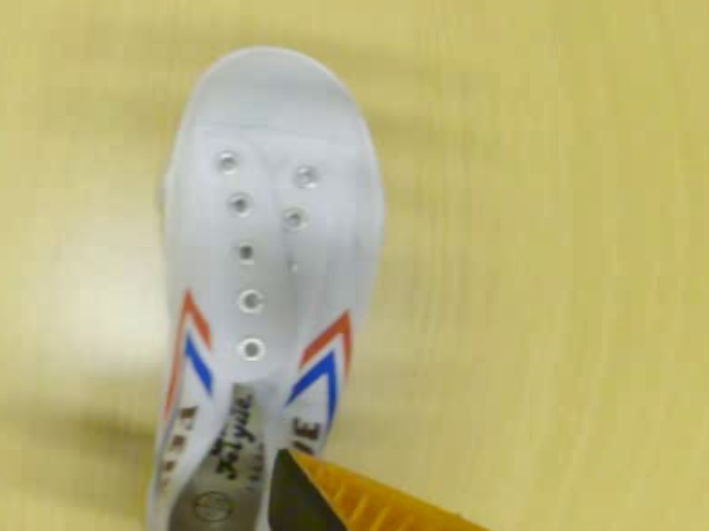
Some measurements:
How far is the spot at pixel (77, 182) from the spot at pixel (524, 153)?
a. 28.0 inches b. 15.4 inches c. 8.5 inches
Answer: c
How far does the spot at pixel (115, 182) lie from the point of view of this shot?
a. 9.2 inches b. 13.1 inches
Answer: a
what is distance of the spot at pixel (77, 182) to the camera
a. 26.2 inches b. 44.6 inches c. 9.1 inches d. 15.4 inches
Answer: c
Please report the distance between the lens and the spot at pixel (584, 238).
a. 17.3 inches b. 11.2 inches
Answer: b
